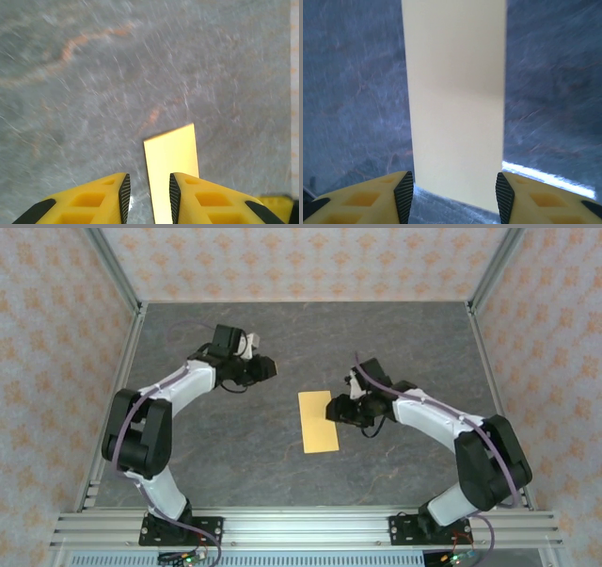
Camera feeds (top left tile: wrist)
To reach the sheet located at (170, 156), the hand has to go right.
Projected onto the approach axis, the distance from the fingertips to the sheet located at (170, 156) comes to 12 cm.
